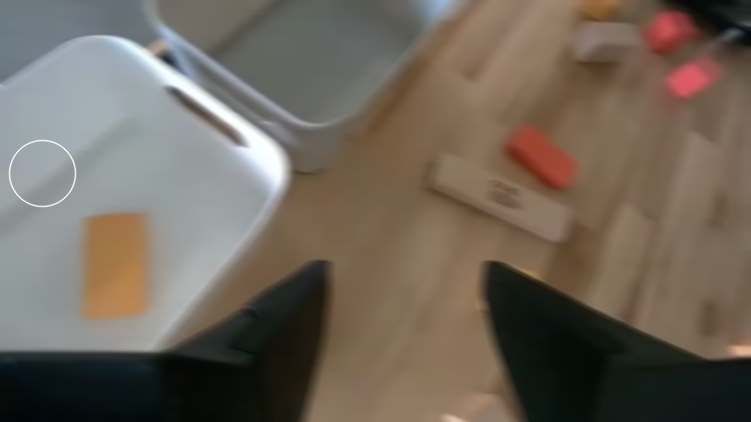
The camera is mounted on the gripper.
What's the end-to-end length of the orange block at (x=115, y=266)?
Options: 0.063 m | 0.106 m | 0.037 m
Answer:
0.063 m
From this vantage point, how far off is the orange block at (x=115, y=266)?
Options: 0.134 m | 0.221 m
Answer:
0.221 m
